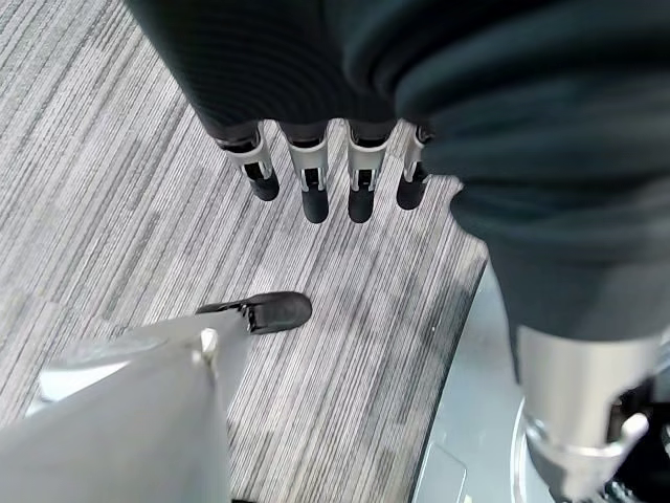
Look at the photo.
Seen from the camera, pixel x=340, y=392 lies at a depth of 51.4 cm.
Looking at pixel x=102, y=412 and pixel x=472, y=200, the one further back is pixel x=102, y=412.
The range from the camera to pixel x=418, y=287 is 55.3 cm.
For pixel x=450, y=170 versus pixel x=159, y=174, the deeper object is pixel x=159, y=174.
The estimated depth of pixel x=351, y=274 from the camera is 52.7 cm.
